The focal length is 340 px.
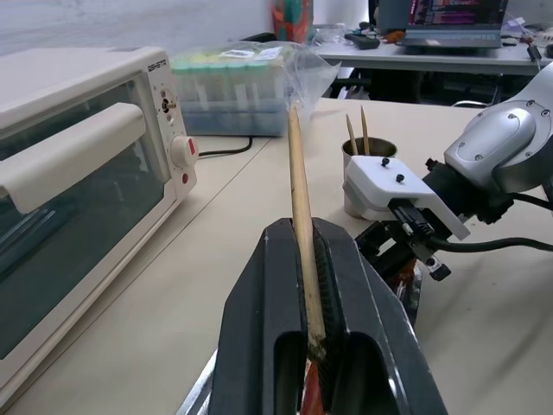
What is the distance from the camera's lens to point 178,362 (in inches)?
10.82

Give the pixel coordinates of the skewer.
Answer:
(298, 199)

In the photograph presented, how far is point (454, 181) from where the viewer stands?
259 mm

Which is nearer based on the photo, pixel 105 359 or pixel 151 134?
pixel 105 359

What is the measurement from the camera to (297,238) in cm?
8.6

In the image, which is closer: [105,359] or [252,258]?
[252,258]

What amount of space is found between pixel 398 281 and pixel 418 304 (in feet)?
0.099

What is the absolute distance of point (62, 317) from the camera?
0.273 meters

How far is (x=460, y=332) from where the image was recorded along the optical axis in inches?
10.90

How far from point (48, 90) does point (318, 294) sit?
276mm

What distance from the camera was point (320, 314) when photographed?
68 mm

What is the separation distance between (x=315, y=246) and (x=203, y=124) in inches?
23.90

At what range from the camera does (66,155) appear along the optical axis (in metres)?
0.223

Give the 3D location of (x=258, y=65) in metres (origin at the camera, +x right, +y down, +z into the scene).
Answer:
(-0.023, -0.237, 0.565)

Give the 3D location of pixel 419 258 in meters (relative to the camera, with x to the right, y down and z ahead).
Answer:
(0.107, 0.037, 0.247)

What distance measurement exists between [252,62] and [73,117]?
36.7 cm

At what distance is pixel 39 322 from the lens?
10.20 inches

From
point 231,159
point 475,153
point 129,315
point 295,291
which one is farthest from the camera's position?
point 231,159
